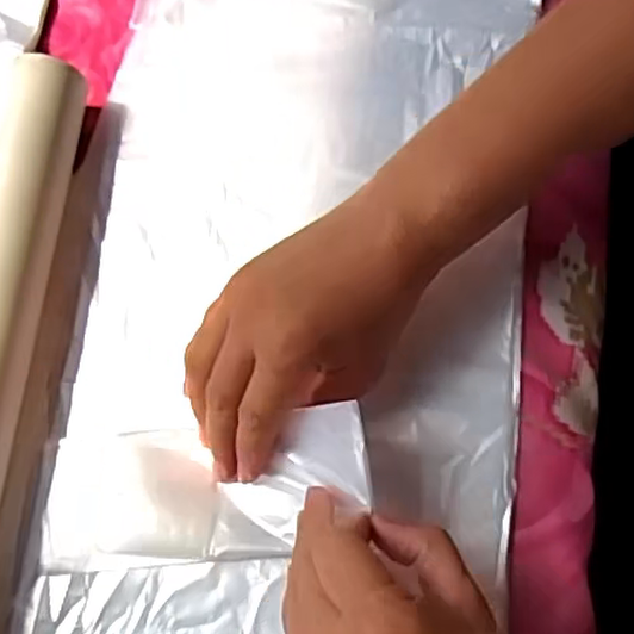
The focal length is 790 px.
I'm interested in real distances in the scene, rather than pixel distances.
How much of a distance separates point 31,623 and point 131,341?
13.4 centimetres

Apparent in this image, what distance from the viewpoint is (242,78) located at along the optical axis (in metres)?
0.431

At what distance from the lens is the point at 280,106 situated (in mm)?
422

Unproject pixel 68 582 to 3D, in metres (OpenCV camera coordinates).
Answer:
(-0.110, 0.117, 0.344)

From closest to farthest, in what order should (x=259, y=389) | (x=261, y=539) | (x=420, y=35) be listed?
(x=259, y=389)
(x=261, y=539)
(x=420, y=35)

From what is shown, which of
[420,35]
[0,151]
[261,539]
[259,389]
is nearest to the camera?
[259,389]

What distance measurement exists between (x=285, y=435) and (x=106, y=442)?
8.8cm

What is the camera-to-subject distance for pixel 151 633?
1.107ft

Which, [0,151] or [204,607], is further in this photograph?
[0,151]

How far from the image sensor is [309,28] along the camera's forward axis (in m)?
0.436

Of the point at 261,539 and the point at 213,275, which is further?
the point at 213,275

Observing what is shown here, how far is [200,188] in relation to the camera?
1.334 feet

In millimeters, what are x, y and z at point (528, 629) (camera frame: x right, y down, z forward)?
(92, 136, 334)

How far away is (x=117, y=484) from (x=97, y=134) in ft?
0.602

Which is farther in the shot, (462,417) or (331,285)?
(462,417)

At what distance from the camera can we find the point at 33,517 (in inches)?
13.81

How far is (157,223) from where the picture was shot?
399 millimetres

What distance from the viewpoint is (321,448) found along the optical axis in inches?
12.75

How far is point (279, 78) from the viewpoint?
42.8 cm

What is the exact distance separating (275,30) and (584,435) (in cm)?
26.8

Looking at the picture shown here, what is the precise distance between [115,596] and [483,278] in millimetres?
226

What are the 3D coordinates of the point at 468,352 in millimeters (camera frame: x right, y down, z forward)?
(72, 17, 374)

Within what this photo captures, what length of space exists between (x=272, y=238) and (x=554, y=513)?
0.188m
